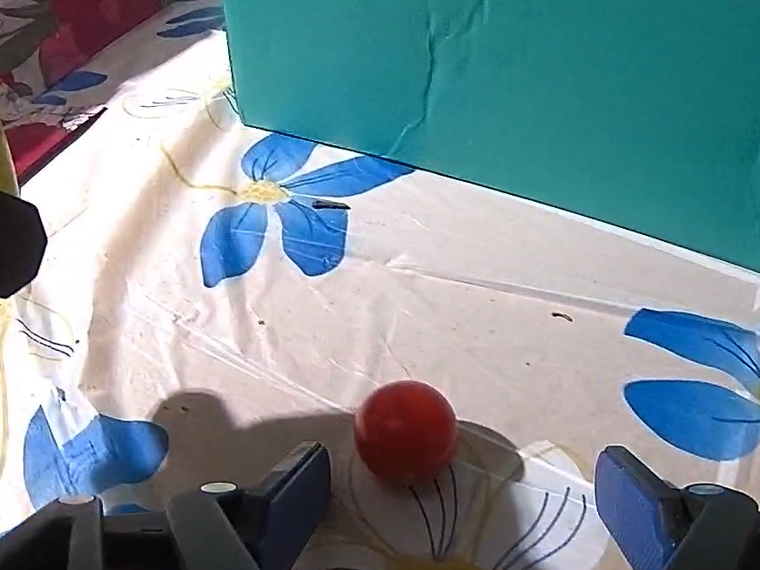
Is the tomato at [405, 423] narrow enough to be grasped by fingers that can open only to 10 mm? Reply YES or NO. NO.
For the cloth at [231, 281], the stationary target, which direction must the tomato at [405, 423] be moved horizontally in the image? left
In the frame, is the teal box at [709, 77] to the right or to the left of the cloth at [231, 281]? right
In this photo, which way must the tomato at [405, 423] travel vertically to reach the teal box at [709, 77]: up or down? up
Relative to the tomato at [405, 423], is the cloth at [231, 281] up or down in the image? up
